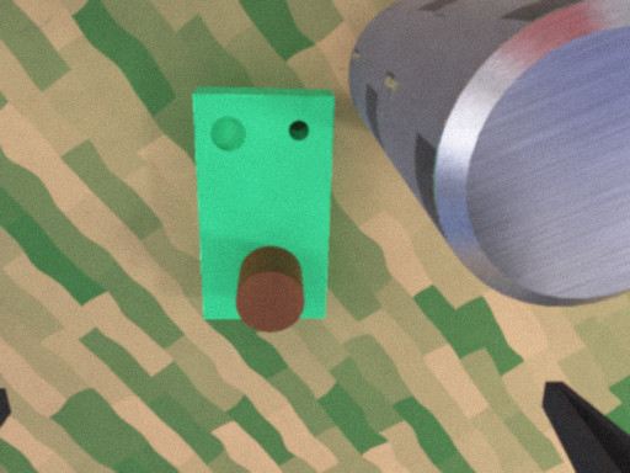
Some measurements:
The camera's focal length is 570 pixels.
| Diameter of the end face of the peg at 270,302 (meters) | 0.025 m |
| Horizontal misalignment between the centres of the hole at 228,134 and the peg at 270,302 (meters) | 0.057 m |
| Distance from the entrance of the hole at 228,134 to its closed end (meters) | 0.004 m |
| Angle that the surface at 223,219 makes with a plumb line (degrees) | 90 deg |
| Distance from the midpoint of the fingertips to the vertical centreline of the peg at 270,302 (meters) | 0.031 m |
